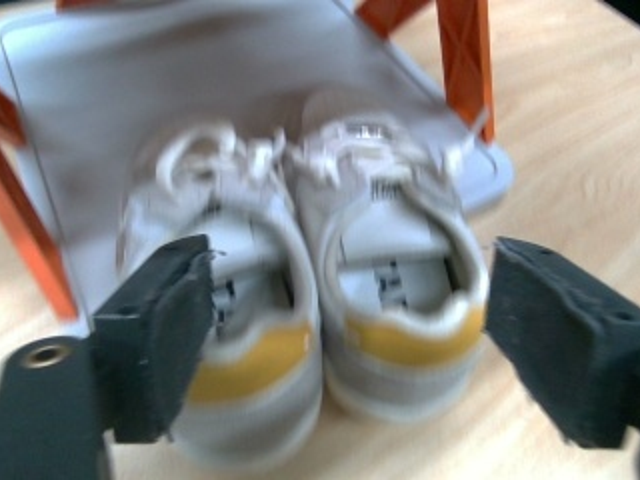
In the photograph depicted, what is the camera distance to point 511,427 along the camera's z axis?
184 mm

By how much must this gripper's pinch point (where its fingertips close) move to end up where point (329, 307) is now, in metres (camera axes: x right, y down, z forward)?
(-0.004, 0.013, 0.020)

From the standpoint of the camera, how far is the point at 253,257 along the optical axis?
133mm

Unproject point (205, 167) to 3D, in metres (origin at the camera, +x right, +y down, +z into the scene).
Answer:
(-0.038, -0.024, 0.143)

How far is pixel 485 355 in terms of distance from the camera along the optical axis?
200 millimetres

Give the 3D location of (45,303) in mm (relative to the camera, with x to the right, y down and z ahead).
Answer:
(-125, 29, 193)

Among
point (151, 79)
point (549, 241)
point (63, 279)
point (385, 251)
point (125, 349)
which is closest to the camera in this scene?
point (125, 349)

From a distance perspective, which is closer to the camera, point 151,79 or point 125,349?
point 125,349

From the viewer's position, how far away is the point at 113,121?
242 millimetres

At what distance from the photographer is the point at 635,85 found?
1.042 feet

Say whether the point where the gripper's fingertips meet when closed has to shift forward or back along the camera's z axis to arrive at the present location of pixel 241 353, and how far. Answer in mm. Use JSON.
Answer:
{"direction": "back", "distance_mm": 21}

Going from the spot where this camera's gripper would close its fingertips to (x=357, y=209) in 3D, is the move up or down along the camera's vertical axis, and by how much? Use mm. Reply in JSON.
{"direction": "up", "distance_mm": 18}

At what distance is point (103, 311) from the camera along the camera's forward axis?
0.07m

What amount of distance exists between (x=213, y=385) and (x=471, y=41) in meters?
0.22

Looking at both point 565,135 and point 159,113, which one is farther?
point 565,135

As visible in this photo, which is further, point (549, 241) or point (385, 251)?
point (549, 241)

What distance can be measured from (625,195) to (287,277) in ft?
0.76

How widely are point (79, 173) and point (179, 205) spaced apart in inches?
4.66

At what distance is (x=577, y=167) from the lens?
0.27m

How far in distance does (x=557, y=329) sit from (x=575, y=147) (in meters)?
0.25

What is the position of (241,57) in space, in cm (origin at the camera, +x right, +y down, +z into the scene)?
(-5.2, -12.0, 28.2)

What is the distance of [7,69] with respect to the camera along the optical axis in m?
0.25

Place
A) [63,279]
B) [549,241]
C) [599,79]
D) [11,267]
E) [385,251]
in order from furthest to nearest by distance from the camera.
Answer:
[599,79], [549,241], [11,267], [63,279], [385,251]

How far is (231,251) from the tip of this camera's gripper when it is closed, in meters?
0.04

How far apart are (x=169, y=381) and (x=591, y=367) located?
0.07 m

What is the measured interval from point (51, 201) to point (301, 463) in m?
0.17

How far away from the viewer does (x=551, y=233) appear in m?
0.24
